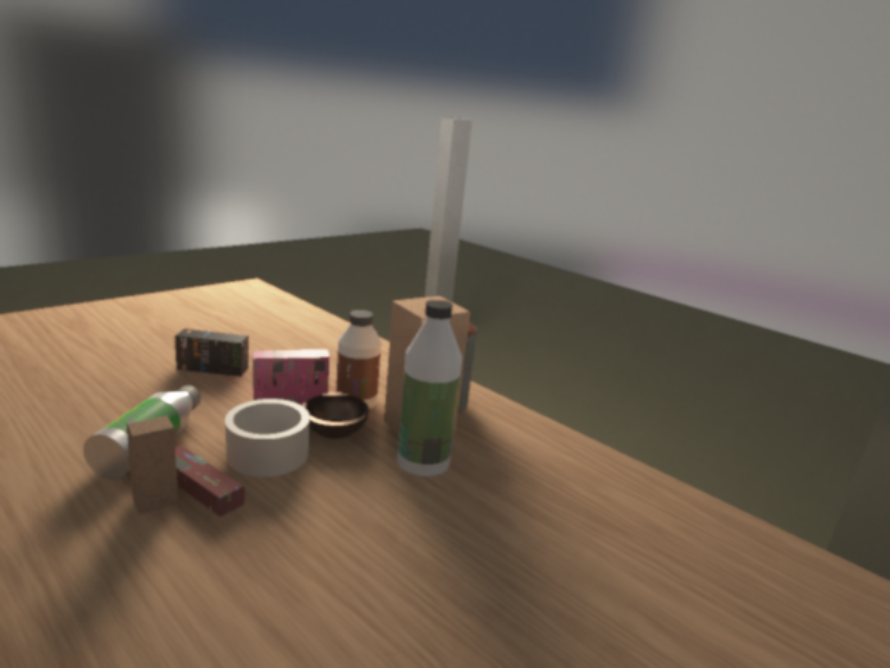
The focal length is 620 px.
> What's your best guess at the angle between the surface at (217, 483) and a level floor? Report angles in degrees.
0 degrees
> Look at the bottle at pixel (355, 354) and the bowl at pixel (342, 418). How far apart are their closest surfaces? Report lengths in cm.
2 cm
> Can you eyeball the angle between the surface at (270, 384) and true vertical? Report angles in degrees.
0 degrees
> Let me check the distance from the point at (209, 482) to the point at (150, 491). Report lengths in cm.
5 cm
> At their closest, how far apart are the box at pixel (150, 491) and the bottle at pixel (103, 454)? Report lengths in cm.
3 cm
